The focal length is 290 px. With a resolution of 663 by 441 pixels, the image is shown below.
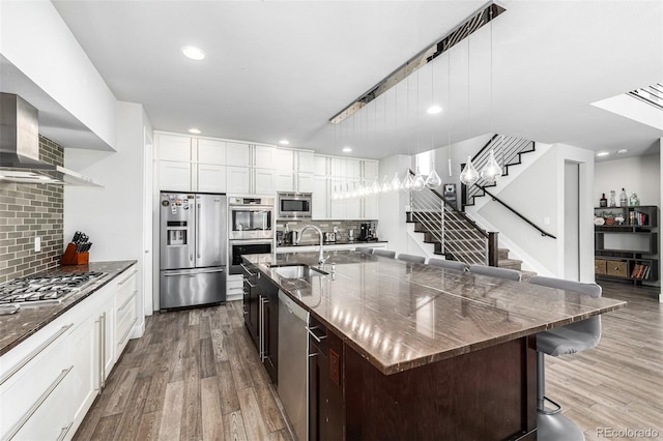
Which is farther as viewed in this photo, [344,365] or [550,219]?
[550,219]

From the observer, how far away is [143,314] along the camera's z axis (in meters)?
3.43

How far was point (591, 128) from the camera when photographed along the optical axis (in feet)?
14.0

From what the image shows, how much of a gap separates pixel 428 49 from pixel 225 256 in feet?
12.8

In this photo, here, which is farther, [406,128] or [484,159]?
[484,159]

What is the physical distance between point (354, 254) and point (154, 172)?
3186 millimetres

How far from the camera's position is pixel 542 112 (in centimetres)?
362

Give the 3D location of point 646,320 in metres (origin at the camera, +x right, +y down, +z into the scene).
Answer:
(4.20, 1.33, 3.91)

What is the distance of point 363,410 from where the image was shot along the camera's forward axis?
1.22m

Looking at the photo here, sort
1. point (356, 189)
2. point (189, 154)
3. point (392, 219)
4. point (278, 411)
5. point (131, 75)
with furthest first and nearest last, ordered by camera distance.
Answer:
point (392, 219)
point (189, 154)
point (356, 189)
point (131, 75)
point (278, 411)

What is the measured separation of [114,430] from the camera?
1.88 meters

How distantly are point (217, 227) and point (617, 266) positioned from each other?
316 inches

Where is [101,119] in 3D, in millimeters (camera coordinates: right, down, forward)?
(-2144, -940, 2729)

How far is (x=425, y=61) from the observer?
7.79 ft

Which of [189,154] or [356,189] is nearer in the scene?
[356,189]

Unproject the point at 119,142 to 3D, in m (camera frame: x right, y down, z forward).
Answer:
(-2.39, -0.88, 3.31)

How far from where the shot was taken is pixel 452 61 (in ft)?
8.19

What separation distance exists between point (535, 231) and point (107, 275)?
20.4ft

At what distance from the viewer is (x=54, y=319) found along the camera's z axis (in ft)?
4.71

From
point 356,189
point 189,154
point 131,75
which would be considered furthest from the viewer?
point 189,154

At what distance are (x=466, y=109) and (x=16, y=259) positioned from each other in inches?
180

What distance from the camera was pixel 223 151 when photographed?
482 cm

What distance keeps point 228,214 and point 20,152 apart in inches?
120
